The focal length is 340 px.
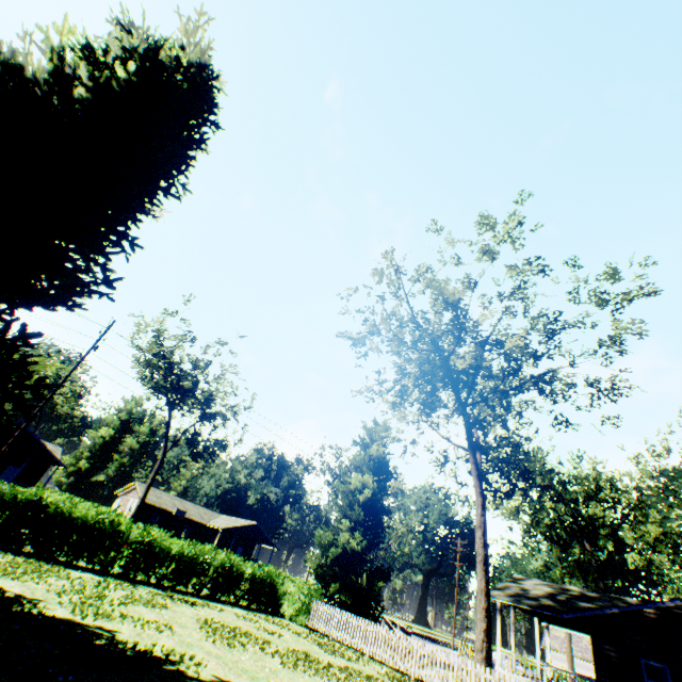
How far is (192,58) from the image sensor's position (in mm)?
15812

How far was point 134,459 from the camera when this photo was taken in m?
78.0

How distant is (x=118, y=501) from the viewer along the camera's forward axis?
5134 centimetres

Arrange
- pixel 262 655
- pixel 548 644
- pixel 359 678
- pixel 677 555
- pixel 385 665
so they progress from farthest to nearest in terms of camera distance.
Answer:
1. pixel 677 555
2. pixel 548 644
3. pixel 385 665
4. pixel 359 678
5. pixel 262 655

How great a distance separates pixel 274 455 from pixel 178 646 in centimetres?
6955

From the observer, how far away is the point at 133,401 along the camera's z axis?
77000 millimetres

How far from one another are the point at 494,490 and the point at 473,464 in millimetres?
3460

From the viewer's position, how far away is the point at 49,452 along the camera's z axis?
33406 millimetres

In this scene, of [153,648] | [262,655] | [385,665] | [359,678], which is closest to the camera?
[153,648]

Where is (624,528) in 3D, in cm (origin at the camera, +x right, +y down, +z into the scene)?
(2664, 1754, 3198)

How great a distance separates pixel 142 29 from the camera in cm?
1283

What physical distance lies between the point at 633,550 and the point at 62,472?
91.2 metres

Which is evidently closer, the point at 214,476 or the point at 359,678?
the point at 359,678

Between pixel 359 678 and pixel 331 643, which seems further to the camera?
pixel 331 643

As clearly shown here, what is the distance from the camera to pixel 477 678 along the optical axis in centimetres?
1359

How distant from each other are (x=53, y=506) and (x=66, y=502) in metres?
0.48

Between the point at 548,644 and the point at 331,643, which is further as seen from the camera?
the point at 548,644

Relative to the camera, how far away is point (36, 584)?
1016 cm

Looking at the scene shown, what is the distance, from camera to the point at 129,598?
1212cm

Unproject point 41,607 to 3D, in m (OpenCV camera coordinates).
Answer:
(-7.11, 6.33, 8.09)

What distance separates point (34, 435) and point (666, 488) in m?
55.7

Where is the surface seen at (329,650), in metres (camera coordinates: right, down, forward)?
(-0.50, 13.82, 15.22)

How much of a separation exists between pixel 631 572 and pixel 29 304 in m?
52.4
